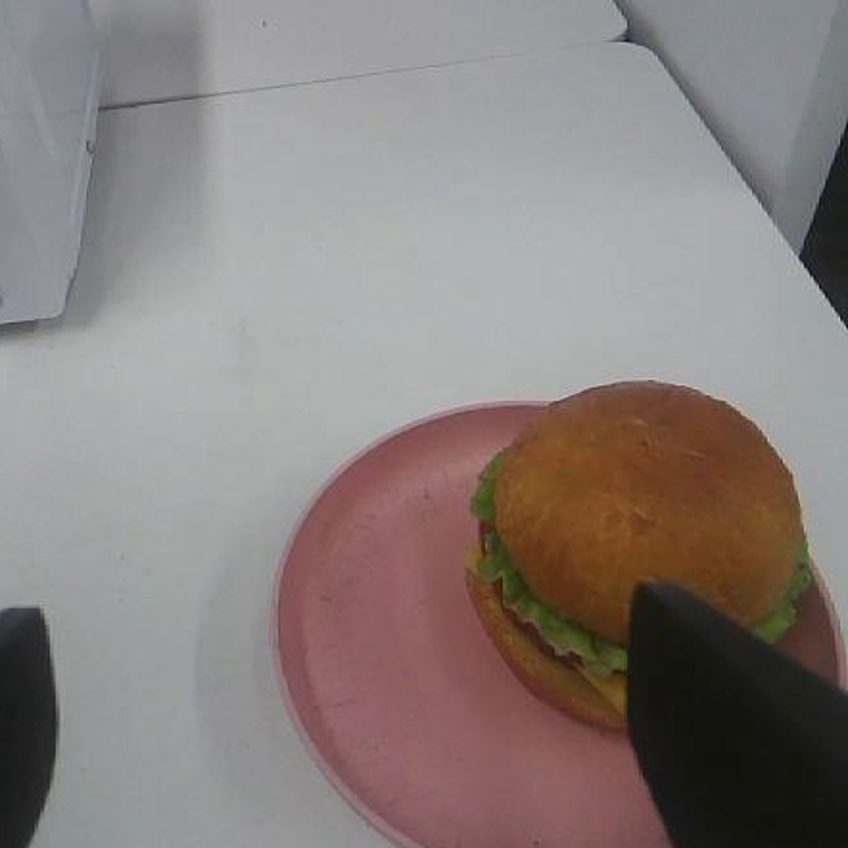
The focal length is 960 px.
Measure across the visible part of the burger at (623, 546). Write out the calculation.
True span ≈ 12.3 cm
Edges: (483, 624), (781, 461)
Span in pixels = √((781 − 483)² + (624 − 461)²) = 340 px
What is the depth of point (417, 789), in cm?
34.7
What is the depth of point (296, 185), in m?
0.620
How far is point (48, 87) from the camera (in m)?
0.550
